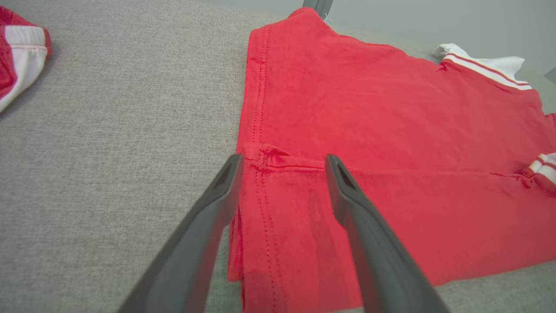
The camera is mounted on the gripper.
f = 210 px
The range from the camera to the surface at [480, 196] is 17.0 centimetres.
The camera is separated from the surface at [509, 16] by 58.0 centimetres.
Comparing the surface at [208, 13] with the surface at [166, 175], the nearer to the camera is the surface at [166, 175].
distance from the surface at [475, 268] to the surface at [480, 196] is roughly 6.0 centimetres
